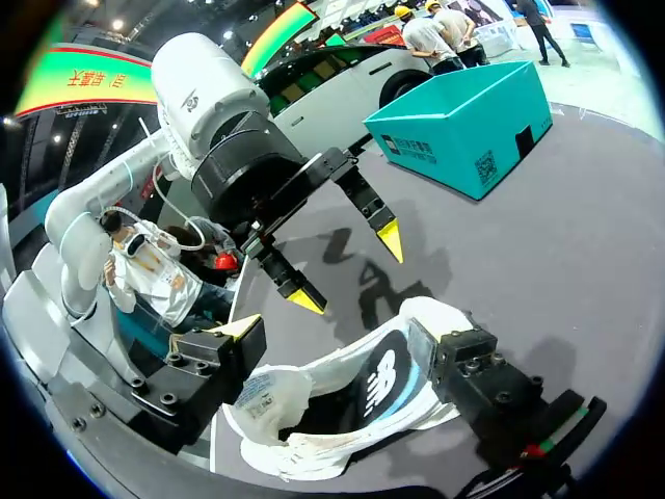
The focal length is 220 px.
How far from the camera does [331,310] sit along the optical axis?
1.090 feet

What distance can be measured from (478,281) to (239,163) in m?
0.25

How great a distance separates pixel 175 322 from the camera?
983mm

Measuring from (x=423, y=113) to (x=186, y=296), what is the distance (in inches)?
56.40

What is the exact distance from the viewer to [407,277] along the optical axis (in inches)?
11.18

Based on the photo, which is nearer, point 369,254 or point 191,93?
point 191,93

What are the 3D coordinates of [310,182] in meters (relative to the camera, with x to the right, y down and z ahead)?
(-0.022, -0.046, 0.172)

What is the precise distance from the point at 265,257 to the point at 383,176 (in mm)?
438

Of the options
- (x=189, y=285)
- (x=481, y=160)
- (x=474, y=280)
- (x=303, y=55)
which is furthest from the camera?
(x=303, y=55)

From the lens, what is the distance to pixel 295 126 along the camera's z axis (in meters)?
2.16

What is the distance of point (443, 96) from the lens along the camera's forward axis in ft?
1.69

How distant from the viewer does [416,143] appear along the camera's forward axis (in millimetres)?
347

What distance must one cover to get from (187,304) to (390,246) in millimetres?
1323

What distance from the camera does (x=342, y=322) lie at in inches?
11.84

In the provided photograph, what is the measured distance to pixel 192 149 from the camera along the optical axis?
0.515 feet

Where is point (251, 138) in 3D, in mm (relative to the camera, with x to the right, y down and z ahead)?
(-53, -62, 119)

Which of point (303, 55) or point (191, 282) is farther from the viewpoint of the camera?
point (303, 55)

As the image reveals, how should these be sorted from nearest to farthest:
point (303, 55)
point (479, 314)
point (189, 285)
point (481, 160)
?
point (479, 314), point (481, 160), point (189, 285), point (303, 55)

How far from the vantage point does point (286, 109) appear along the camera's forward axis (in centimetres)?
205.1

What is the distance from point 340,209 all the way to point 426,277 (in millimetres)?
357

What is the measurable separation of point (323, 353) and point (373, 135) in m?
0.52

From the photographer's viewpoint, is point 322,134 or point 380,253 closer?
point 380,253

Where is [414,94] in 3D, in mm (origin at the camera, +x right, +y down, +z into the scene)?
(221, -419, 509)
